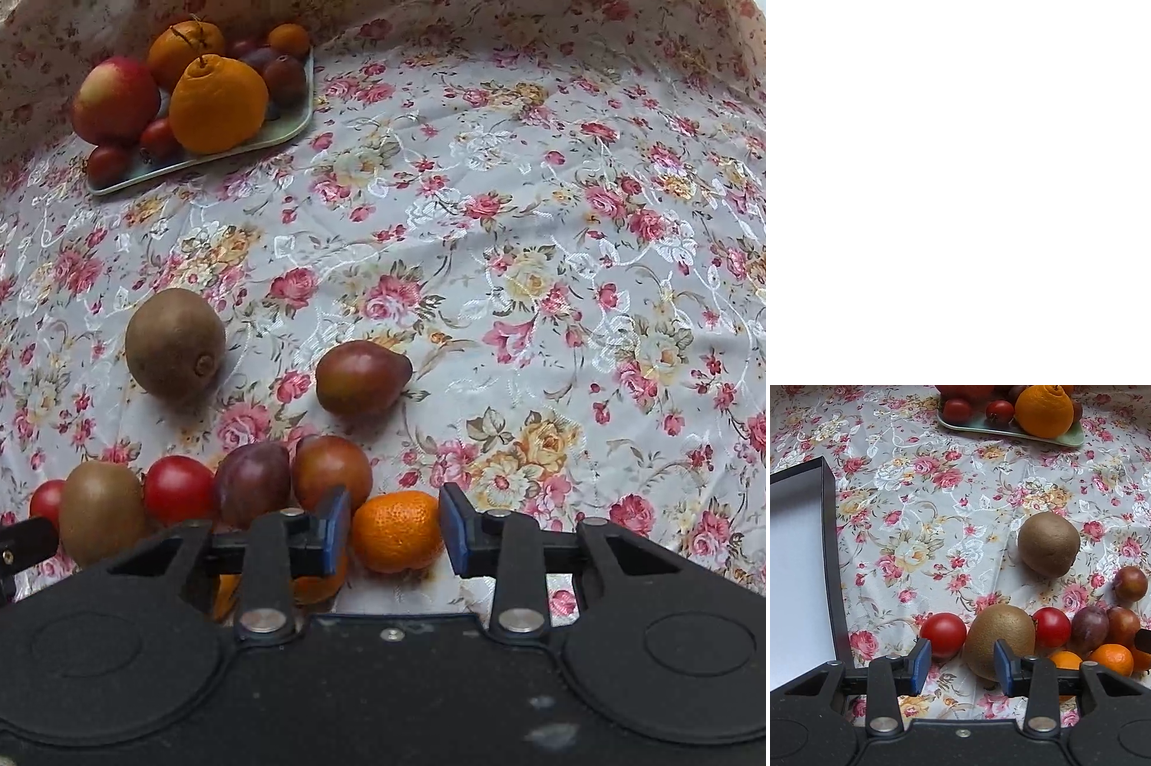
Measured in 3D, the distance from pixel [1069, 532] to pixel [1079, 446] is 0.16 metres.
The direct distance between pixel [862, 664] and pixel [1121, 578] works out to 0.24 metres.
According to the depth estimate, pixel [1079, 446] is 0.29 metres from the camera.
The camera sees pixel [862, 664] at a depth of 0.20 metres.
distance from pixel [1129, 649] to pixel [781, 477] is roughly 0.36 metres
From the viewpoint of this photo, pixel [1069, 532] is 0.20 metres away.
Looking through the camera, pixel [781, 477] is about 0.21 metres away.
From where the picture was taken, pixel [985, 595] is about 0.23 metres away.
